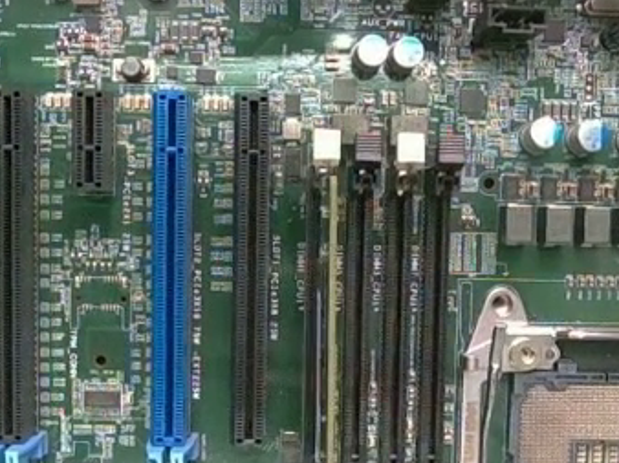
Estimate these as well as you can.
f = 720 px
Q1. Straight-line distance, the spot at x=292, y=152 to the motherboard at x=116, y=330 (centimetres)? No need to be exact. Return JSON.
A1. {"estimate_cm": 7}

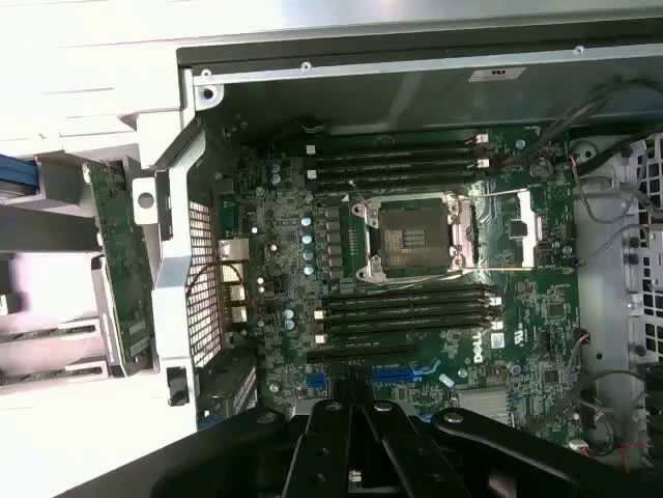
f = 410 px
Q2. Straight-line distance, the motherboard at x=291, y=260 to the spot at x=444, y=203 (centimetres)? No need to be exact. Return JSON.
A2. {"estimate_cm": 14}

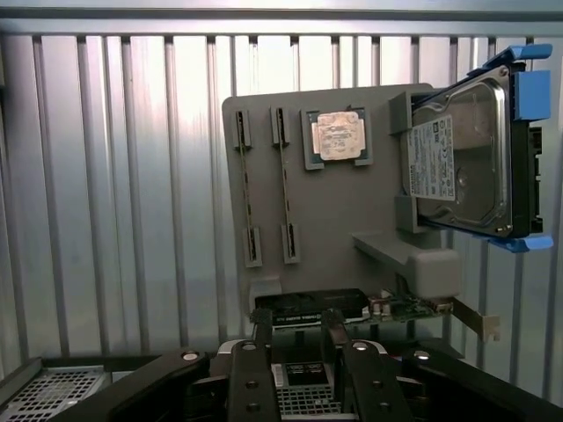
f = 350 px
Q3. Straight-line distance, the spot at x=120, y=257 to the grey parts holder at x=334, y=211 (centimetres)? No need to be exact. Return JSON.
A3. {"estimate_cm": 22}

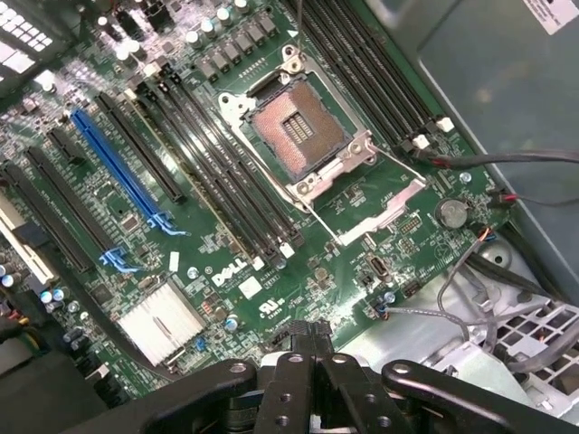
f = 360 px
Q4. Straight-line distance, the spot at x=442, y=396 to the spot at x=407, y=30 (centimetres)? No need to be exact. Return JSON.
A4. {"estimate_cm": 23}

